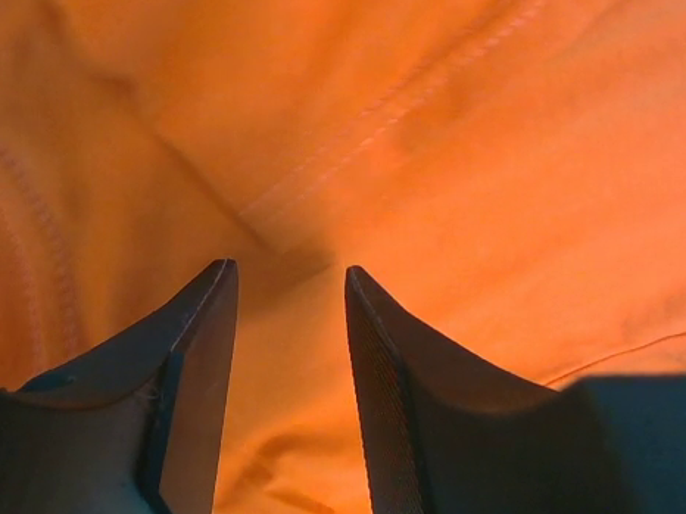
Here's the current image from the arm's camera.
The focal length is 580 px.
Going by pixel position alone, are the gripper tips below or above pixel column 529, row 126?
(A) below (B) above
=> (A)
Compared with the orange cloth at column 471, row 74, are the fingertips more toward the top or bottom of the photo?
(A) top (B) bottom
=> (B)
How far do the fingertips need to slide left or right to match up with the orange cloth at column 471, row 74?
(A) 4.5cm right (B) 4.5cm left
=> (A)
